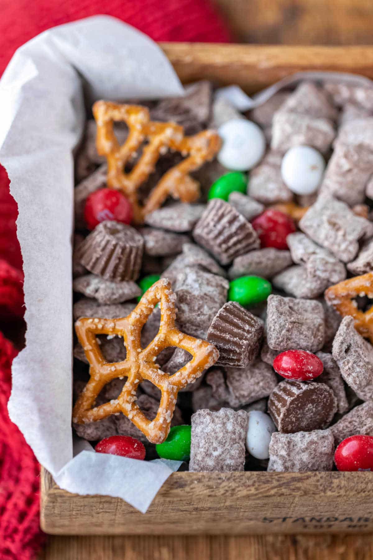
Judging by the image, how wide do you think the star shaped pretzel at 140,364 is? (in mm) Digits only.
39
Tell me how far into the scene the white candy at 241,144 sits, measured from the camera. (in mm) Digits only.
266
What's the range from the camera to the chocolate coated cereal square at 218,440? (in mm) Digits only.
218
For a two-finger grasp, how wide is the white candy at 241,144? (in mm) Digits only.
14
Judging by the image, how wide do you think the chocolate coated cereal square at 218,440 is? (in mm) Digits only.
18
Work out how long the green candy at 249,290 is. (in mm) Digits only.
13
How long is the red candy at 121,447, measured along its longest visible side? (in mm) Digits only.
13
Q: distance between the red candy at 121,447 and the white candy at 241,144? (in mm) Digits only.
108
